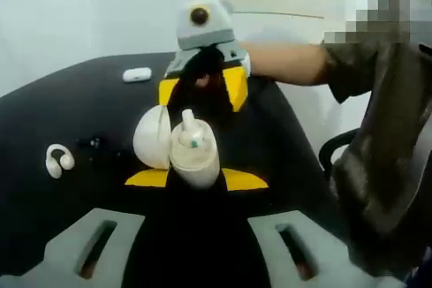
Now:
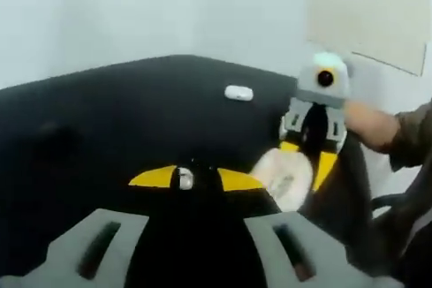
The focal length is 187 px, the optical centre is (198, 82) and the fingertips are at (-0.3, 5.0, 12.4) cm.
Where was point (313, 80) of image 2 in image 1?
[189, 23]
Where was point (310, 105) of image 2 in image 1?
[197, 51]
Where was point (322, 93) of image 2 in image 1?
[202, 32]
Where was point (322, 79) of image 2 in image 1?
[196, 18]
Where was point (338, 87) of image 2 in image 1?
[217, 20]
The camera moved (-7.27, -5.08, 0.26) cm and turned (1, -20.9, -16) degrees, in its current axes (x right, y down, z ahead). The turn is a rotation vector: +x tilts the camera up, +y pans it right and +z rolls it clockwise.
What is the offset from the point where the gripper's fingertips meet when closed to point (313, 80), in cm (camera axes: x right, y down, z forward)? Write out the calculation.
Same point in image 1: (189, 23)
Lens distortion: too large to triangulate
Estimated depth ≈ 21.0 cm
Right of the camera ≈ 15.0 cm
Down from the camera ≈ -0.3 cm
From the fingertips = (right, down, depth) - fingertips = (15.0, -0.3, 21.0) - (-0.3, 5.0, 12.4) = (15.3, -5.3, 8.6) cm
Is that point where the fingertips would close? no
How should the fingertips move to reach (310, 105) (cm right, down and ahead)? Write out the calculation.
Same point in image 1: (197, 51)
Lens distortion: too large to triangulate
Estimated depth ≈ 22.5 cm
Right of the camera ≈ 15.6 cm
Down from the camera ≈ 3.1 cm
From the fingertips = (right, down, depth) - fingertips = (15.6, 3.1, 22.5) - (-0.3, 5.0, 12.4) = (15.9, -1.9, 10.1) cm
Is that point where the fingertips would close? no
